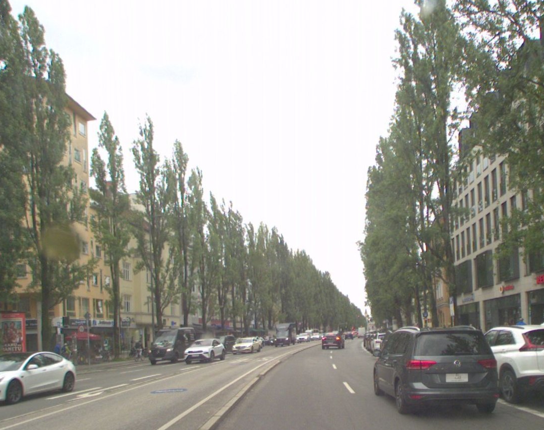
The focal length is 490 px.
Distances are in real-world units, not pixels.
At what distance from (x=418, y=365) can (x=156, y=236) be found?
1952 inches

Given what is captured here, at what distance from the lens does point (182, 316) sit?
72.4 meters

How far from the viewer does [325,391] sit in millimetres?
12100

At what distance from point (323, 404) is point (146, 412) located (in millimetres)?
3696

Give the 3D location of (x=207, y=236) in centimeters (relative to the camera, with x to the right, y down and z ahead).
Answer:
(-878, 313, 6787)

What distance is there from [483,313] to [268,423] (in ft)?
142

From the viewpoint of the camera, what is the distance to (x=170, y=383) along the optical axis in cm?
1548

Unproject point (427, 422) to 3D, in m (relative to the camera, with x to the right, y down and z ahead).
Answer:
(2.65, 3.41, 7.59)

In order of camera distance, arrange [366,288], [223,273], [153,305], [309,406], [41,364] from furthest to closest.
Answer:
[366,288] → [223,273] → [153,305] → [41,364] → [309,406]

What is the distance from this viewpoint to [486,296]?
4477 cm

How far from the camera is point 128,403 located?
10524 mm

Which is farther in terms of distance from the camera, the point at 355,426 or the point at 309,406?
the point at 309,406

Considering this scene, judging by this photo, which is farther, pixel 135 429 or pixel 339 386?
pixel 339 386

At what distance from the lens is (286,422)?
7.86 m

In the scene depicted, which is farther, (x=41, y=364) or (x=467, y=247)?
(x=467, y=247)

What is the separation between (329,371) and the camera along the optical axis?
18.7 m

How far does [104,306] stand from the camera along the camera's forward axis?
5212 centimetres

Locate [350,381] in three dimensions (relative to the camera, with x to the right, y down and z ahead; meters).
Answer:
(2.52, 5.20, 14.74)

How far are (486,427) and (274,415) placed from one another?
3705 mm

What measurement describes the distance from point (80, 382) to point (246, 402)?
8.72 meters

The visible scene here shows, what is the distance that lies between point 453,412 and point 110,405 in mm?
7229

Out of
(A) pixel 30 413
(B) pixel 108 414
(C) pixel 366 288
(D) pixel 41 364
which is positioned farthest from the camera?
(C) pixel 366 288

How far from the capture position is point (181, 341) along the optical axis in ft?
116
